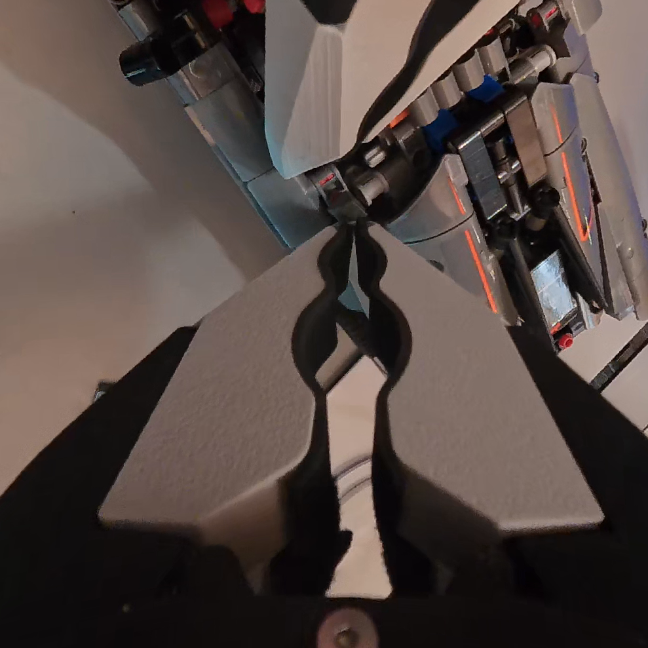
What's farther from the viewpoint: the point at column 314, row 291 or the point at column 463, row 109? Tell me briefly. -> That's the point at column 463, row 109.
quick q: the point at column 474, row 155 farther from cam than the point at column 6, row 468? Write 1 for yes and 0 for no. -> 0
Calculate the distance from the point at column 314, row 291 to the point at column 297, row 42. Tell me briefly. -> They're about 4.5 cm apart.
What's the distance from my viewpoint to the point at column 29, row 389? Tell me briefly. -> 20.1 cm.
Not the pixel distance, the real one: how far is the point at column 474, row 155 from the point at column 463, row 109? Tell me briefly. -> About 1.6 cm.
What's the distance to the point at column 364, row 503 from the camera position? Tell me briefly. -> Roughly 29.7 cm.
